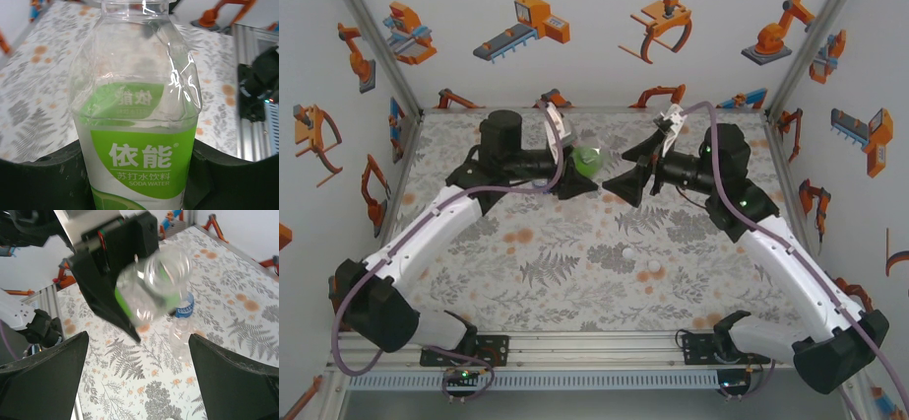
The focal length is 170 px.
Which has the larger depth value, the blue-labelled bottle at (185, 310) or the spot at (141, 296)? the blue-labelled bottle at (185, 310)
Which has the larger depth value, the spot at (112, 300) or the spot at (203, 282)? the spot at (203, 282)
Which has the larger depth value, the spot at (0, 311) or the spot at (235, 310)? the spot at (235, 310)
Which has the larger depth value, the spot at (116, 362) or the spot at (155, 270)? the spot at (116, 362)
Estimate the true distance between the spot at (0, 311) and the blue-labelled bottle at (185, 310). 460 millimeters
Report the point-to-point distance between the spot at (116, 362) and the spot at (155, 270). 403 millimeters
